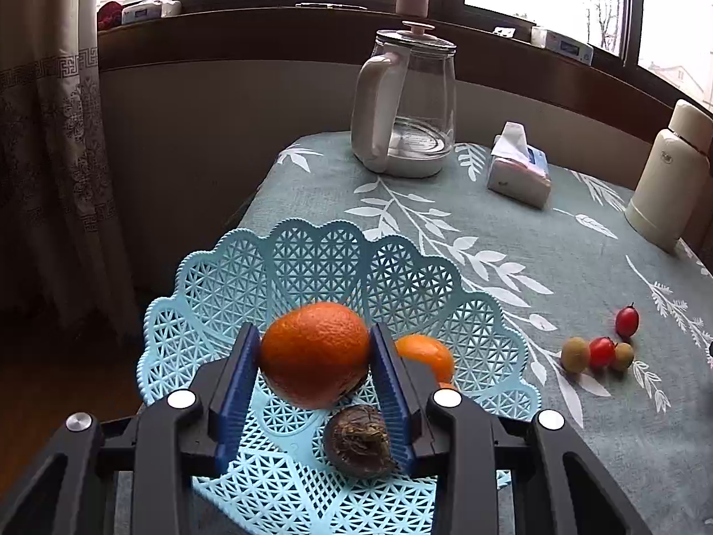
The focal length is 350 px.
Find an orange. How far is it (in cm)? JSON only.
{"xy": [313, 354], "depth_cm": 10.4}
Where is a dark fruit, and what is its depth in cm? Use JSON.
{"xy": [362, 442], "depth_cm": 15.5}
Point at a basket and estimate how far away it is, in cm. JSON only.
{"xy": [259, 282], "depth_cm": 23.7}
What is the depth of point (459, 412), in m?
0.069
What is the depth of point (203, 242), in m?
0.958
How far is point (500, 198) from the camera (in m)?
0.430
